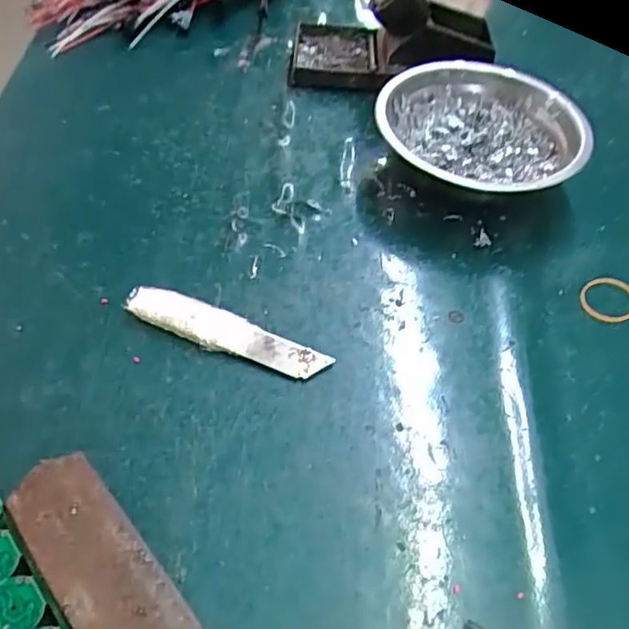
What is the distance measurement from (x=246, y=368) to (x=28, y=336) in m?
0.11

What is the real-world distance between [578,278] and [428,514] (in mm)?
167

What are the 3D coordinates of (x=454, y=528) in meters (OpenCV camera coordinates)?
(0.059, 0.090, 0.252)

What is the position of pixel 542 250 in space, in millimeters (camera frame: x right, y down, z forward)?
(134, -37, 352)

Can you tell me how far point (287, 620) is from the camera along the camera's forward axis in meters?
0.23

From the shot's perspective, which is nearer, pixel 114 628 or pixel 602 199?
pixel 114 628

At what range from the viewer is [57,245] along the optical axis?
1.106ft

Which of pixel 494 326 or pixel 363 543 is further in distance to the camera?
pixel 494 326

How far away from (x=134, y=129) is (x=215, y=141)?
5.6 cm

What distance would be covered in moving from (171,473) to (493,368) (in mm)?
162

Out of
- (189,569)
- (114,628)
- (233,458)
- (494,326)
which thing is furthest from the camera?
(494,326)

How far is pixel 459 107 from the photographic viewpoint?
1.329 feet

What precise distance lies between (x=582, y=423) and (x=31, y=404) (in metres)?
0.26

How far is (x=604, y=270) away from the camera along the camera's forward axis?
1.125 ft

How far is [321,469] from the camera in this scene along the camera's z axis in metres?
0.27

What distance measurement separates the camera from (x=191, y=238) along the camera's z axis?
0.35 meters

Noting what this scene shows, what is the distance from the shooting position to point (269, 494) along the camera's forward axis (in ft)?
0.84

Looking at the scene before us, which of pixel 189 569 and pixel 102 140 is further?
pixel 102 140

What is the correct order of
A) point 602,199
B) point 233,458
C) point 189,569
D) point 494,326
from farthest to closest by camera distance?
point 602,199, point 494,326, point 233,458, point 189,569

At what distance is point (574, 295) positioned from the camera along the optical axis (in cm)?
32.9

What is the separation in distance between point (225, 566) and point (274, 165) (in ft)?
0.81

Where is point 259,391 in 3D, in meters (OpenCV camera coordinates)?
(-0.026, 0.037, 0.286)

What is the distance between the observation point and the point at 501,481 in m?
0.27
